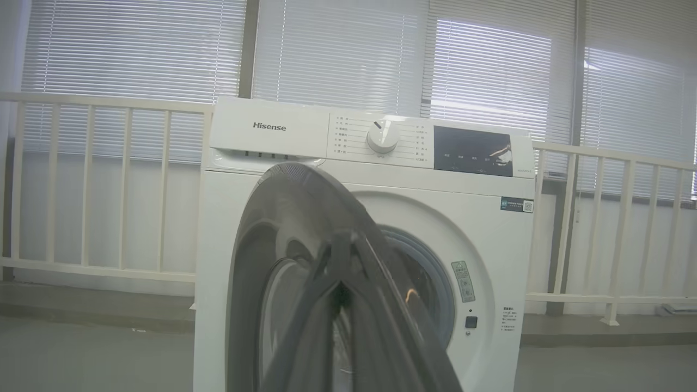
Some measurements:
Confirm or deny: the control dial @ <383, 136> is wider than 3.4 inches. no
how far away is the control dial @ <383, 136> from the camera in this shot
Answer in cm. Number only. 44.9
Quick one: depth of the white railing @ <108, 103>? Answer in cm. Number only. 110.5
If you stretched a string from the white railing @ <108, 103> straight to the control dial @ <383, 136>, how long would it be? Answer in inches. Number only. 50.7
